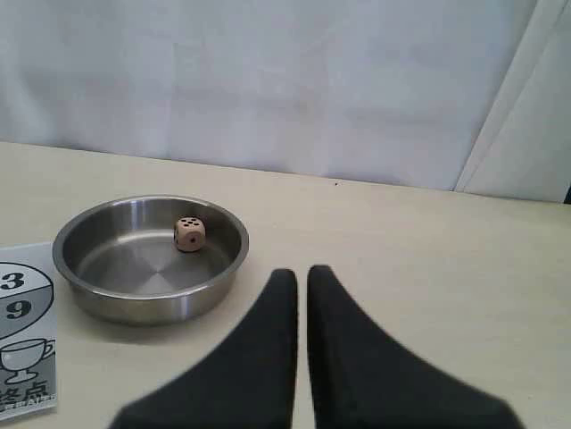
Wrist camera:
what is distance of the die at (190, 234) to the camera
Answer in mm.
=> 478 millimetres
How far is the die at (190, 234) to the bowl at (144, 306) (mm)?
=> 130 millimetres
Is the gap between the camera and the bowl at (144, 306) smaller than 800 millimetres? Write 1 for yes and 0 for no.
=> 1
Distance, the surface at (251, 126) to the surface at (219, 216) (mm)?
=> 227 millimetres
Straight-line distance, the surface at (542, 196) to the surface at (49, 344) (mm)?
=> 732 millimetres
